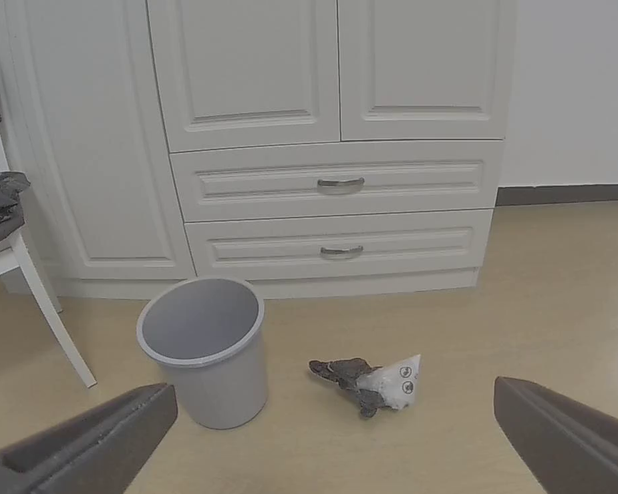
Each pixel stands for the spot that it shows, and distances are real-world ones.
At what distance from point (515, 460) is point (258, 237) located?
2.451ft

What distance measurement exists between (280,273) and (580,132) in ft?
4.728

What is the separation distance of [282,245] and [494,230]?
861mm

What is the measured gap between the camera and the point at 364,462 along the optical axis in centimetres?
57.3

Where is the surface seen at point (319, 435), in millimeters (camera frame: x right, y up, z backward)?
(17, -366, -631)

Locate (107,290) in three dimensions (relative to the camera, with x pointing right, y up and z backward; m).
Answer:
(-0.623, -0.143, -0.992)

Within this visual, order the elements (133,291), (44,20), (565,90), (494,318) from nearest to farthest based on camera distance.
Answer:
(44,20) → (494,318) → (133,291) → (565,90)

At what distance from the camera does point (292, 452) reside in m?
0.603

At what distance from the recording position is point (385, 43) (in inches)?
24.66

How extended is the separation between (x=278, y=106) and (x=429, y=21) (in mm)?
366

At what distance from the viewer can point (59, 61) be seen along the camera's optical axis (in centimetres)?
63.6

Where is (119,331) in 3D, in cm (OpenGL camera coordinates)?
(-53.1, -24.2, -89.8)

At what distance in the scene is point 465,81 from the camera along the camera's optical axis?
0.658m

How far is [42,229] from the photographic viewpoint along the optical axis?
878mm

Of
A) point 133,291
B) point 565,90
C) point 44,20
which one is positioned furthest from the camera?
point 565,90

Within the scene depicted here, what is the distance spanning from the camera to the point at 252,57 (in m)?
0.647

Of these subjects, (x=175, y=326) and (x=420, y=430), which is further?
(x=175, y=326)

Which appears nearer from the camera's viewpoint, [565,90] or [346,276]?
[346,276]

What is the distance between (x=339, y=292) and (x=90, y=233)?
2.370ft

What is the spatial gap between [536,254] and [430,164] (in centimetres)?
64.8

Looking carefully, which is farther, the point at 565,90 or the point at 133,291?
the point at 565,90

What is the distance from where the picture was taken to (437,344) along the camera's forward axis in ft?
2.626

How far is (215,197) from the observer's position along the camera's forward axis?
2.683ft
